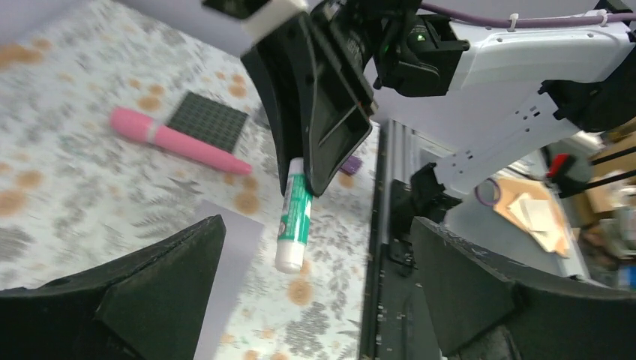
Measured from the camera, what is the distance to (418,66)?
307 millimetres

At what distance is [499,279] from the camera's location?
78mm

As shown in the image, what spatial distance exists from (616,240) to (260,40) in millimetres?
3033

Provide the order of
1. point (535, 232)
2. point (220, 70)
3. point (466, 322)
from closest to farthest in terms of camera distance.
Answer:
point (466, 322) < point (220, 70) < point (535, 232)

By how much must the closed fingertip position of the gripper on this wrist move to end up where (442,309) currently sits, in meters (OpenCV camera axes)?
(0.045, 0.025, -0.037)

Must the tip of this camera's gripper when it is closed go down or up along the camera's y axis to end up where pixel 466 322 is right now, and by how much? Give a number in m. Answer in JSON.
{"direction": "down", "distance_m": 0.022}

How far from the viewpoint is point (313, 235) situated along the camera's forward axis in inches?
22.34

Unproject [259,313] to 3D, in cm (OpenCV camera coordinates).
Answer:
(-8.5, 18.6, 45.9)

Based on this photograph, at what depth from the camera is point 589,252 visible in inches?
90.84

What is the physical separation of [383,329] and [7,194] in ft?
1.862

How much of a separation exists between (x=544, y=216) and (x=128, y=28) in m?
1.106

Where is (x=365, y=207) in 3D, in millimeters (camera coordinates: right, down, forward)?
(93, 48, 654)

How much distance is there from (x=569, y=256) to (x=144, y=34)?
115.4 cm

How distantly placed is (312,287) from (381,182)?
30.0cm

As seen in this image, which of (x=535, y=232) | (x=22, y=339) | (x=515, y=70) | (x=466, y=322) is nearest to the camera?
(x=22, y=339)

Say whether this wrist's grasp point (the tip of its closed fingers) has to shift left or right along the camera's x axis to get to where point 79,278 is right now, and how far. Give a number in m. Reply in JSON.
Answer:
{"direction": "left", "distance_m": 0.057}

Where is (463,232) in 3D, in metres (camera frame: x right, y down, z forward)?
(0.324, 0.111, 0.722)

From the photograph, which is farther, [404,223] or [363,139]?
[404,223]

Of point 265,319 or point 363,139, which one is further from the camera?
point 265,319

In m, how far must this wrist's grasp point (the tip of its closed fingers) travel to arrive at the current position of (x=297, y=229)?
0.057

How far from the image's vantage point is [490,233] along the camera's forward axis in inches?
29.85

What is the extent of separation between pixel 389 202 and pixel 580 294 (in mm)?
625

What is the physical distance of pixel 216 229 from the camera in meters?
0.140

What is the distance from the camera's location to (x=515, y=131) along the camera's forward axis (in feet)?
1.470

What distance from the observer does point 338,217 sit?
613 mm

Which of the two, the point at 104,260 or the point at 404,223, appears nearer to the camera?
the point at 104,260

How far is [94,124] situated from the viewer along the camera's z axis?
525mm
